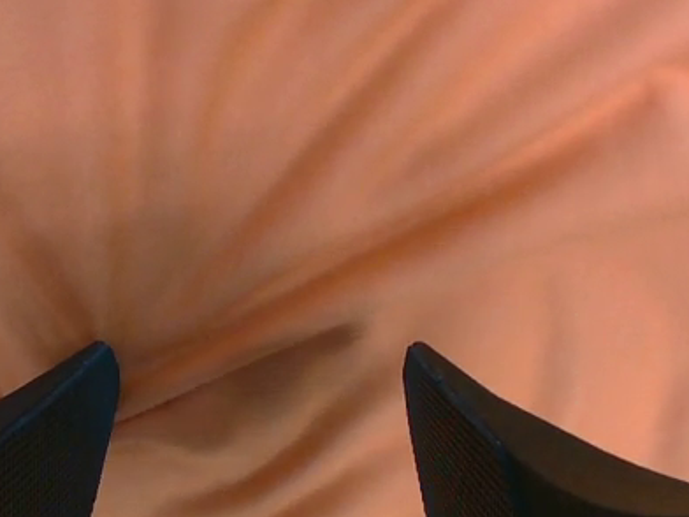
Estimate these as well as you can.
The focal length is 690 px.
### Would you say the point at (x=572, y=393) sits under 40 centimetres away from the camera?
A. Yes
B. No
A.

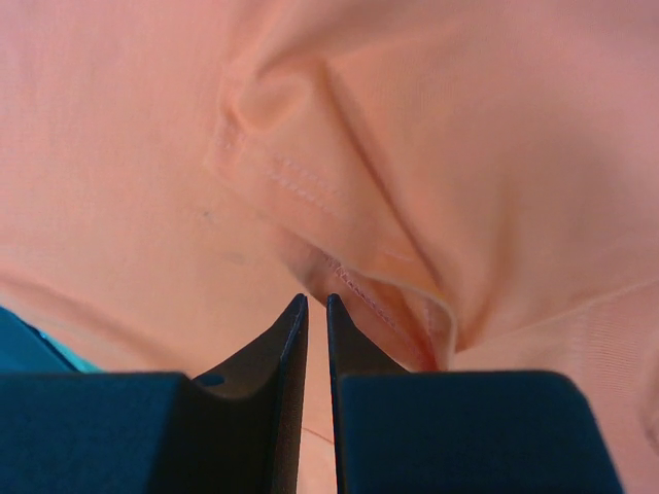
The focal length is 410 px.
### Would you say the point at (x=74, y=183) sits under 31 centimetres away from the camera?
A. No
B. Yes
B.

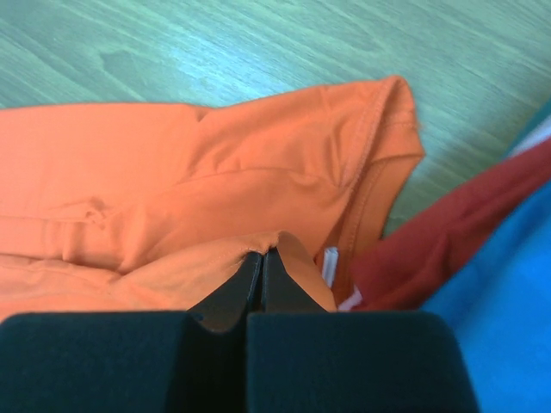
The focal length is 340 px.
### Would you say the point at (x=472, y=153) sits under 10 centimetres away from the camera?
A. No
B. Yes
A.

